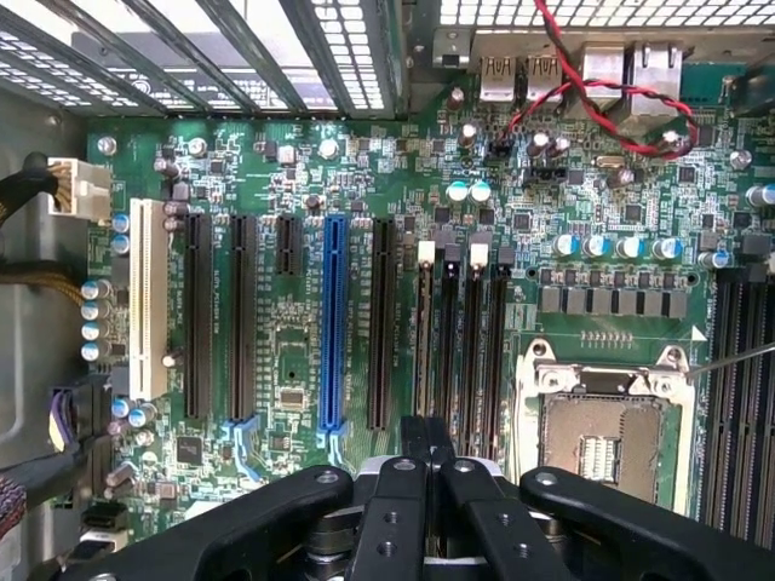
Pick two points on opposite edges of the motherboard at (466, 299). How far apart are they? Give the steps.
Real size: about 27.2 cm
Endpoints: (85, 315), (717, 290)
Size in the image = sqrt((717 - 85)^2 + (315 - 290)^2) = 632 px
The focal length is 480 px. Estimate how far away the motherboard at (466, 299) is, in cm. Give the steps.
Distance = focal length * real size / size in the image = 480 * 27.2 / 632 = 20.7 cm
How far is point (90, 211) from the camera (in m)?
0.199
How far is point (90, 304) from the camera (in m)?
0.207
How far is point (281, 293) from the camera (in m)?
0.211
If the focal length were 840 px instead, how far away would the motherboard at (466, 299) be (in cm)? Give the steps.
Distance = focal length * real size / size in the image = 840 * 27.2 / 632 = 36.2 cm
